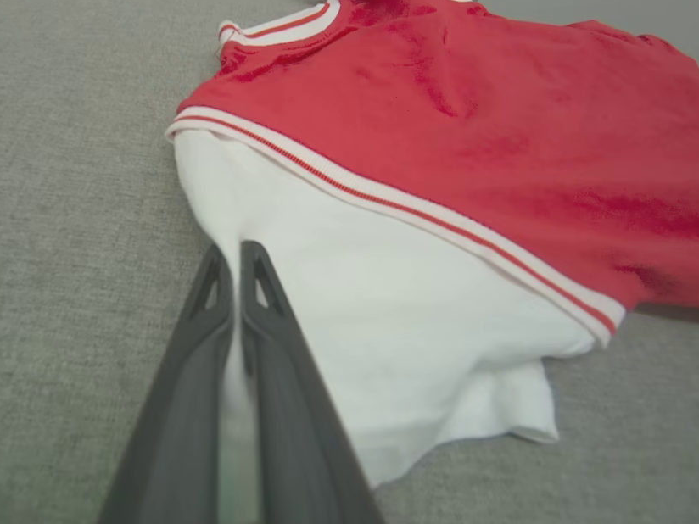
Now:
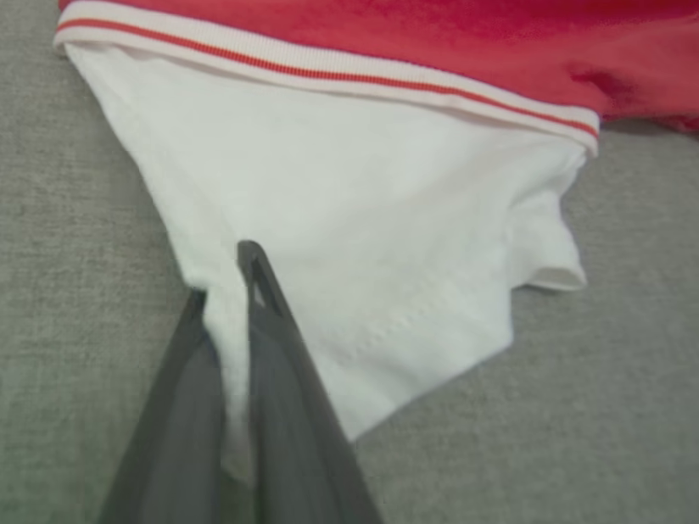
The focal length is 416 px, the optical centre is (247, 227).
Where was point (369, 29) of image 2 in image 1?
[464, 169]
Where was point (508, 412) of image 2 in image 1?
[587, 514]
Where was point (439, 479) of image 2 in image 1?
out of view
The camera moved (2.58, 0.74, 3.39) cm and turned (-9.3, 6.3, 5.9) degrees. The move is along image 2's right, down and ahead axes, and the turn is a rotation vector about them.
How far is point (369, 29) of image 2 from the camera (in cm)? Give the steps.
Same point in image 1: (464, 169)
Lens distortion: small
Corrected for the turn = (464, 169) rotated by (9.3, -6.3, -5.9) degrees = (406, 83)
Shift in y = 83 - 29 = 54 px
Pixels from centre = 83 - 227 = -144 px
Depth = (focal length × move down - pixels from centre × move ahead) / shift = (416 × 0.74 - (-144) × 3.39) / 54 = (307.84 - (-488.16)) / 54 = 796 / 54 = 14.7 cm
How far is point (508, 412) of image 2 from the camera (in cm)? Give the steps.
Same point in image 1: (587, 514)
Lens distortion: too large to triangulate
Depth by eye ≈ 9.2 cm
